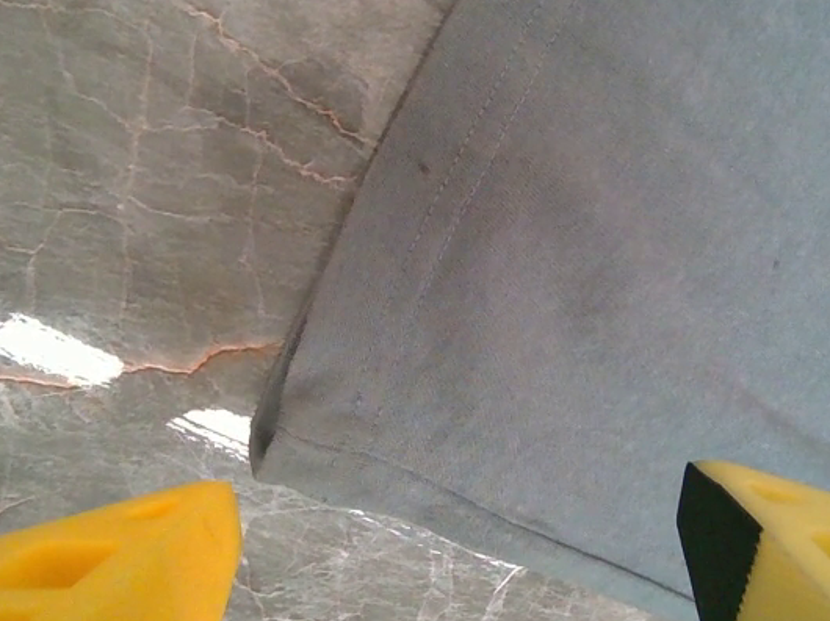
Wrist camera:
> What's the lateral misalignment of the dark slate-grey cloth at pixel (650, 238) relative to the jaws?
4.5 centimeters right or so.
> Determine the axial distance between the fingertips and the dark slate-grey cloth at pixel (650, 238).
About 6.4 centimeters, forward only.
